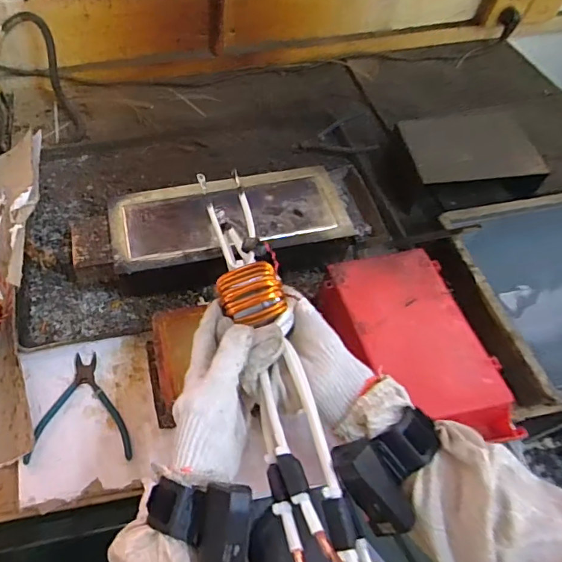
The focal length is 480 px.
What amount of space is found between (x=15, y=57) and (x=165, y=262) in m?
0.665

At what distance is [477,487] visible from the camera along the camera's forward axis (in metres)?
0.382

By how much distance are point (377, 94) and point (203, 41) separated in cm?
42.1

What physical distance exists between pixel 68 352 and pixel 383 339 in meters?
0.412

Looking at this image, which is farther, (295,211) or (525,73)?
(525,73)

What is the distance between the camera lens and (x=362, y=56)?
3.729 feet

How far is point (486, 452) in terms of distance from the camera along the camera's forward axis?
15.33 inches

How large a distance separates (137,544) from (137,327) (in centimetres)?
34.7

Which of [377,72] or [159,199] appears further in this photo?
[377,72]

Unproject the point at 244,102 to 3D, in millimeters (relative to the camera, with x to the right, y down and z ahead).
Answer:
(-81, -381, 998)

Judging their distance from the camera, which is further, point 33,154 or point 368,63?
point 368,63

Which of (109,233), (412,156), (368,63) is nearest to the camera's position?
(109,233)

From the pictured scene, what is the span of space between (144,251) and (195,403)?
12.30 inches

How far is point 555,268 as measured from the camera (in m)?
1.261

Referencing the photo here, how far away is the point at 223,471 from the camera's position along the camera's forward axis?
39.7cm

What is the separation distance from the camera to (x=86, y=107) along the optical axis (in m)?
0.932

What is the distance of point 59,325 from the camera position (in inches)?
25.76

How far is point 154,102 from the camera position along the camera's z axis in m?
0.962

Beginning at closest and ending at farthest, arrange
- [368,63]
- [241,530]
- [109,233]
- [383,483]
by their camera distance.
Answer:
1. [241,530]
2. [383,483]
3. [109,233]
4. [368,63]

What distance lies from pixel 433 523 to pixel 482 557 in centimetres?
3.4

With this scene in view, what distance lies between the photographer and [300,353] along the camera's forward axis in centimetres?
45.6

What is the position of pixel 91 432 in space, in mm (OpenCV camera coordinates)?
(-241, 191, 591)

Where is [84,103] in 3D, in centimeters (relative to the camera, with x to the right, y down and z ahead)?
(-41.5, -37.4, 93.7)
